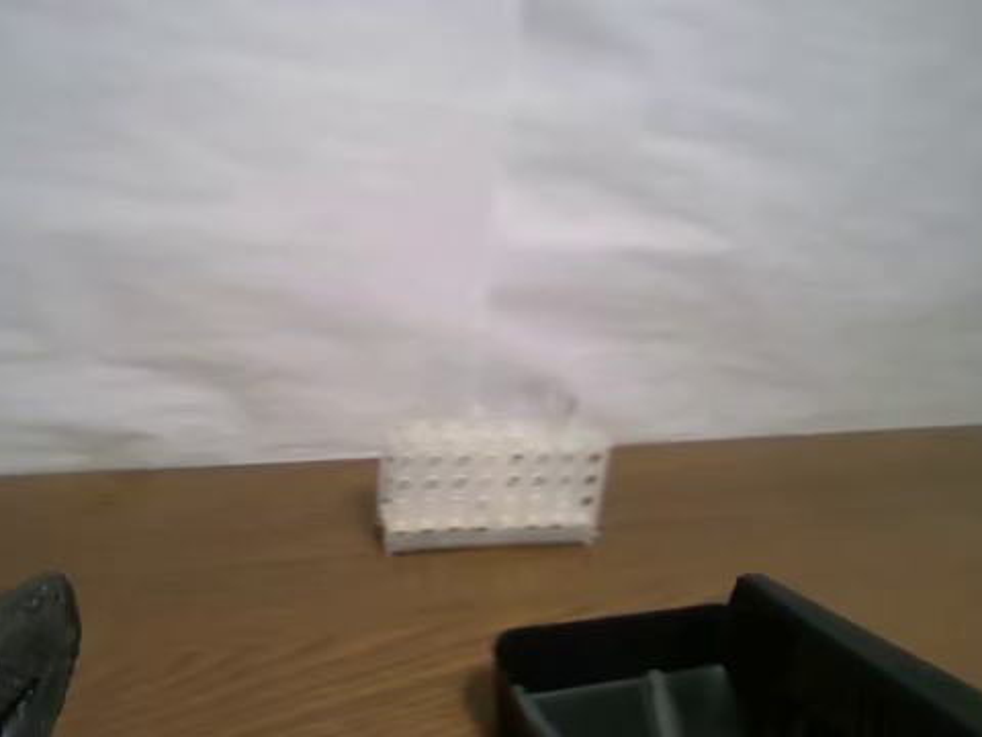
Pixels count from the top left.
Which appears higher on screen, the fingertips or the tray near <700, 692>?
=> The fingertips
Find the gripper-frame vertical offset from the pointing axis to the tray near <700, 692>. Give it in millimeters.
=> 278mm down
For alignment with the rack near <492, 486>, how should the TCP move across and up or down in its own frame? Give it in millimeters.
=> 54mm right / 245mm down
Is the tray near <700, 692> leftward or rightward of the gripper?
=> Right
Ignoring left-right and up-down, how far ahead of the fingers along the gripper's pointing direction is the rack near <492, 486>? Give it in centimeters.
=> 36cm
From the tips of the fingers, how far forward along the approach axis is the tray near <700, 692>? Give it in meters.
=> 0.21m
